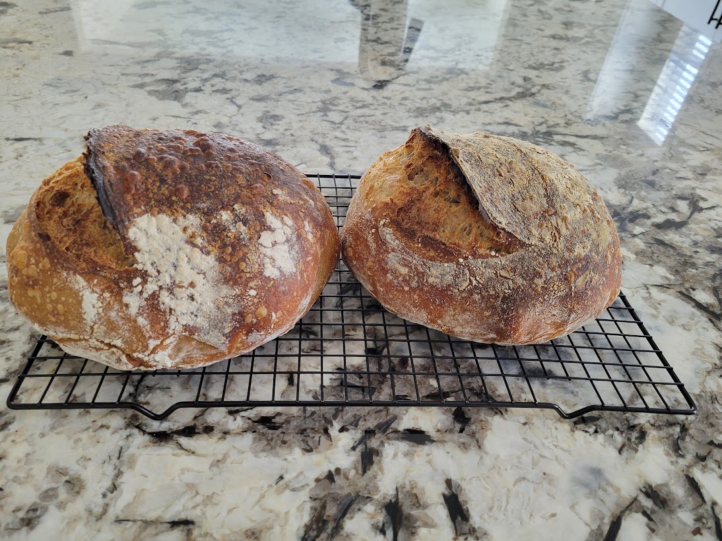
the cooling rack edge wire at pixel (381, 361) to the round sourdough loaf at pixel (169, 250) dist:
0.158 m
range point (523, 279) to point (666, 465):
0.140 m
the round sourdough loaf at pixel (169, 250) z distance from camera:
0.370 m
distance camera to the cooling rack edge wire:
0.429 m
sensor-to-point (523, 279) distance:
0.404 m
